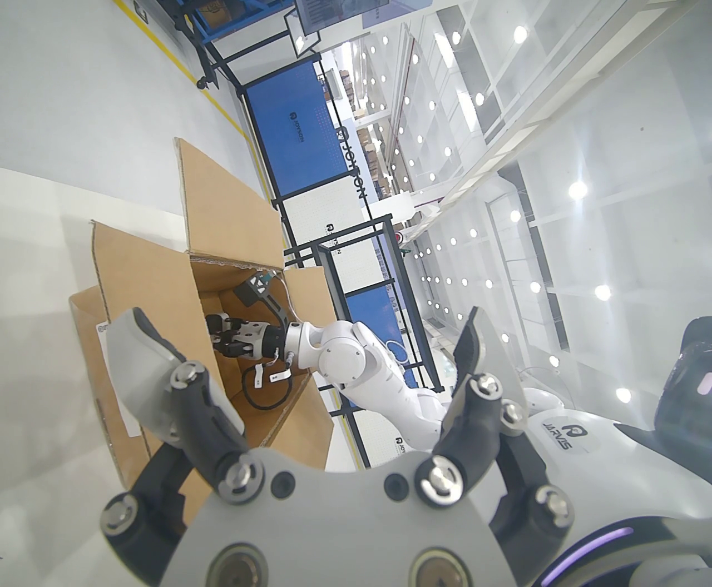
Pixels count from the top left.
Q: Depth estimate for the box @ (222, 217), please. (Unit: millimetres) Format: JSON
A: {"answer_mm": 323}
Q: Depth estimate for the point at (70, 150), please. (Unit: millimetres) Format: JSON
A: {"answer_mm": 992}
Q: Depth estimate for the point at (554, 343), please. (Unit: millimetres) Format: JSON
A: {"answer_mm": 4766}
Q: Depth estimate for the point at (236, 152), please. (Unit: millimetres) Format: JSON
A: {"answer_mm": 2719}
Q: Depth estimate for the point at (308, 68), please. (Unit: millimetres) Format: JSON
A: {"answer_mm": 3131}
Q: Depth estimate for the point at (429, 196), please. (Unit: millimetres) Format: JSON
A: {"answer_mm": 5435}
